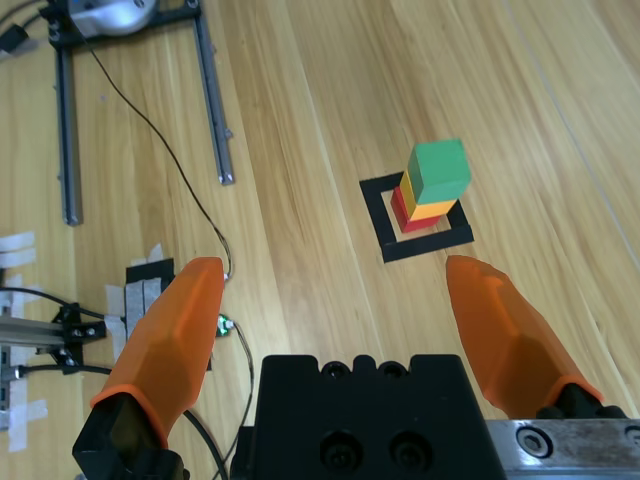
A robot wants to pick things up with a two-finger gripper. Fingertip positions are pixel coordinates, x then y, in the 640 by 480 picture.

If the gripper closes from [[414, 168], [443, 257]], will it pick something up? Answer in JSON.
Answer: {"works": false, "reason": "finger_hits_object"}

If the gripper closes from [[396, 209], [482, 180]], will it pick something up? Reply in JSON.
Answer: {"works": true}

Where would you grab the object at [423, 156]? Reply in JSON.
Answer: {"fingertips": [[386, 179], [482, 176]]}

